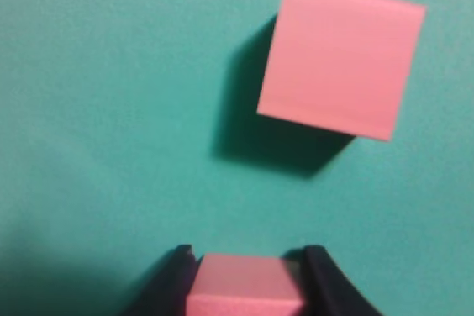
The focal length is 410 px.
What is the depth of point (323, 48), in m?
0.088
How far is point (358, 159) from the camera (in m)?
0.121
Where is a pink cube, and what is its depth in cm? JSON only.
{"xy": [341, 53], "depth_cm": 8.8}
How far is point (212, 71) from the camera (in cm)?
11.8
